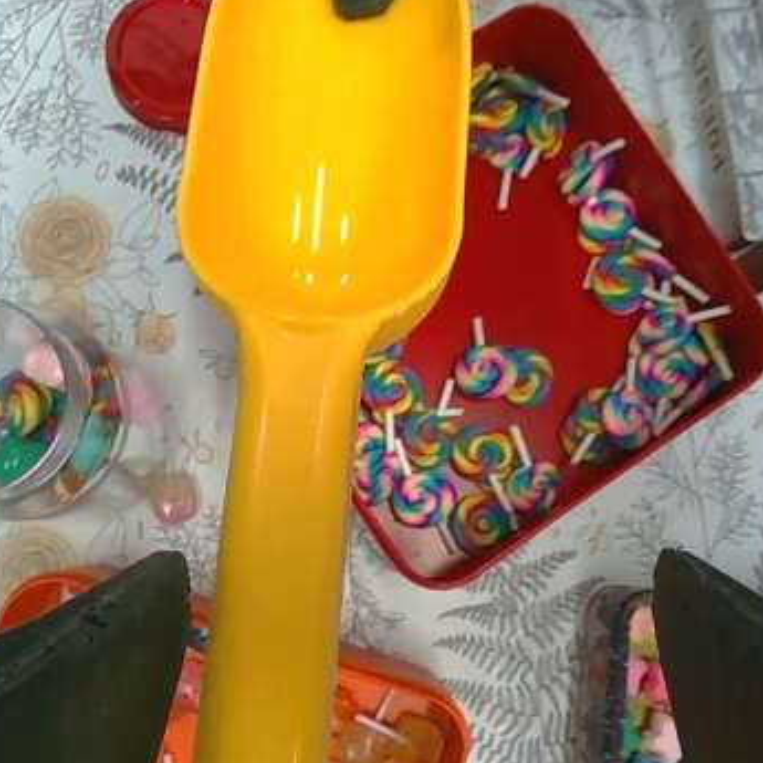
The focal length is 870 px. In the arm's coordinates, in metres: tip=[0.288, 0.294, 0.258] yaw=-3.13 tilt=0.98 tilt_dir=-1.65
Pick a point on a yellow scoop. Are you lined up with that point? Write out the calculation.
Yellow scoop: at (328, 129)
Spot straight below the gripper: (360, 561)
Error right in the image: about -0.017 m
Error up in the image: about 0.102 m
Image right, in the arm's axes = (cos(yaw), sin(yaw)) = (cos(-3.13), sin(-3.13)) = (-1.000, -0.012)
Image up, in the arm's axes = (-sin(yaw), cos(yaw)) = (0.012, -1.000)
Move = error right * image right + error up * image up = -0.017 * (-1.000, -0.012) + 0.102 * (0.012, -1.000) = (0.018, -0.102) m
Goal = tip + move = (0.288, 0.294) + (0.018, -0.102) = (0.306, 0.192) m
Distance to move = sqrt(0.018^2 + (-0.102)^2) = 0.104 m
Lined up (within 0.02 m)? 0.104 >= 0.02, so no
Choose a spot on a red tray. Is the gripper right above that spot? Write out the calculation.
Red tray: at (520, 268)
Spot straight below the gripper: (360, 561)
Error right in the image: about 0.073 m
Error up in the image: about 0.134 m
Image right, in the arm's axes = (cos(yaw), sin(yaw)) = (cos(-3.13), sin(-3.13)) = (-1.000, -0.012)
Image up, in the arm's axes = (-sin(yaw), cos(yaw)) = (0.012, -1.000)
Move = error right * image right + error up * image up = 0.073 * (-1.000, -0.012) + 0.134 * (0.012, -1.000) = (-0.071, -0.135) m
Goal = tip + move = (0.288, 0.294) + (-0.071, -0.135) = (0.217, 0.159) m
Distance to move = sqrt((-0.071)^2 + (-0.135)^2) = 0.153 m
Lined up (within 0.02 m)? 0.153 >= 0.02, so no
